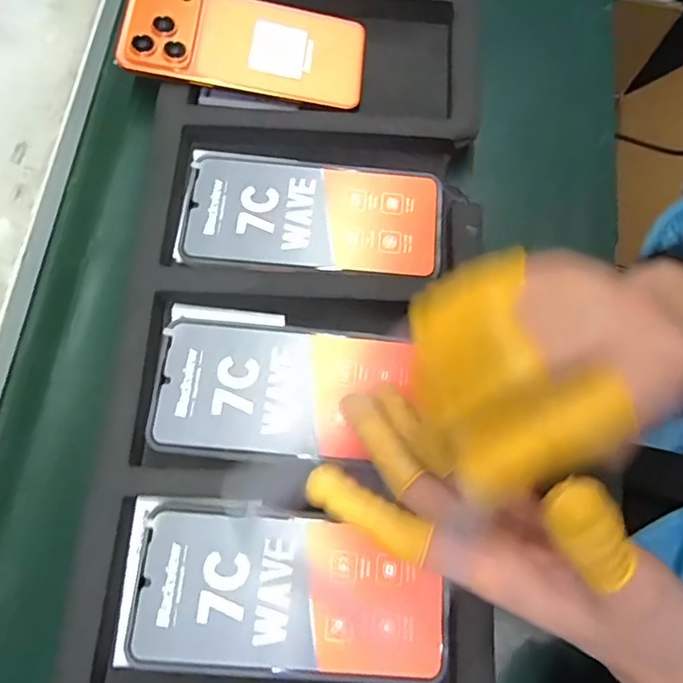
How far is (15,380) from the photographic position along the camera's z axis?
342 mm

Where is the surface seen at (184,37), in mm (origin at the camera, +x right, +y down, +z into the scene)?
(-106, -206, 352)

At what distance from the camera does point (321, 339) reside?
330 mm

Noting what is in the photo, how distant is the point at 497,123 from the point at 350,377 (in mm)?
210

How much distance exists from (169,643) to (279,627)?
5.5 cm

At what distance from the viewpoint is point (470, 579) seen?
8.93 inches

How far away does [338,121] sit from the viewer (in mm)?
354

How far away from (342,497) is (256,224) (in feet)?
0.61

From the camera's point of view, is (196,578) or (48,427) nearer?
(196,578)

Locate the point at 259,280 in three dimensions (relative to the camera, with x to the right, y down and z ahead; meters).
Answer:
(-0.050, -0.039, 0.335)

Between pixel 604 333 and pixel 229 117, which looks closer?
pixel 604 333

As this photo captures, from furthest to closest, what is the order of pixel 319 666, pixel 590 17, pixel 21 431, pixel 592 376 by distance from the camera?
1. pixel 590 17
2. pixel 21 431
3. pixel 319 666
4. pixel 592 376

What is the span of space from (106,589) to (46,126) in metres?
0.29

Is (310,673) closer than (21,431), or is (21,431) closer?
(310,673)

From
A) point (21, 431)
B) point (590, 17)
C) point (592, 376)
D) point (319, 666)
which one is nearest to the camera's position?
point (592, 376)

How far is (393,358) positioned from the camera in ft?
1.07

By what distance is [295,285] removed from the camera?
0.33 m

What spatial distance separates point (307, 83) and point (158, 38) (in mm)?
103

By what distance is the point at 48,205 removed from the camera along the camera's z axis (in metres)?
0.36

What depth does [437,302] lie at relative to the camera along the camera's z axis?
0.23m

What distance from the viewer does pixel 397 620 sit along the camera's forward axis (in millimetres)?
299

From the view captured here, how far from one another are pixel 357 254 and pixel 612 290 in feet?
0.54

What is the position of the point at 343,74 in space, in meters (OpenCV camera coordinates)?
(0.002, -0.191, 0.370)
